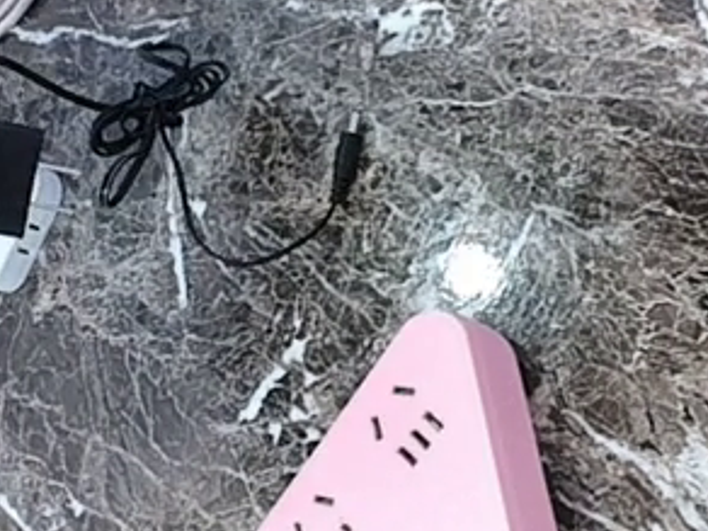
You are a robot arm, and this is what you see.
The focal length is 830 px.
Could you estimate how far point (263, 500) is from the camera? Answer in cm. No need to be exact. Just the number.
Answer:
29
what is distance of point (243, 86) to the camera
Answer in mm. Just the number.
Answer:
339
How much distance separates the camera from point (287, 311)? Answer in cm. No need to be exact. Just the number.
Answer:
30
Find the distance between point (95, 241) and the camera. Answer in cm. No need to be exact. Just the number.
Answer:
36
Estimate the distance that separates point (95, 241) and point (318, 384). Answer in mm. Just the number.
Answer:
138
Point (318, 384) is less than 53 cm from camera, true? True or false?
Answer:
true
